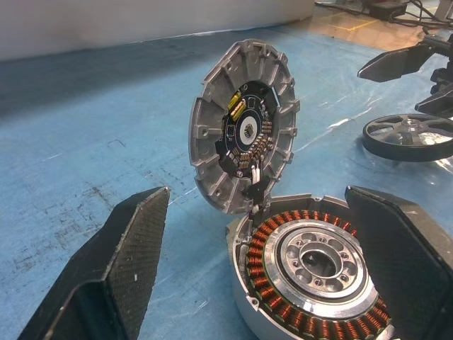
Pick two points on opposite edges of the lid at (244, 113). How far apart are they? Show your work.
Real size: about 8.9 cm
Edge pixels: (231, 213), (255, 40)
Size in pixels = sqrt((255 - 231)^2 + (213 - 40)^2) = 175 px
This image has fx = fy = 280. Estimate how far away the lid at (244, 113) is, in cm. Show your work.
Distance from the camera = focal length * real size / size in pixels = 280 * 8.9 / 175 = 14.2 cm
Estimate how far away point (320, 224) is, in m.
0.163
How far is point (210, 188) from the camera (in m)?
0.139
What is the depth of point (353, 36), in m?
0.701
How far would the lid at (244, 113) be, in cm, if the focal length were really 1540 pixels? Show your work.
Distance from the camera = focal length * real size / size in pixels = 1540 * 8.9 / 175 = 78.3 cm
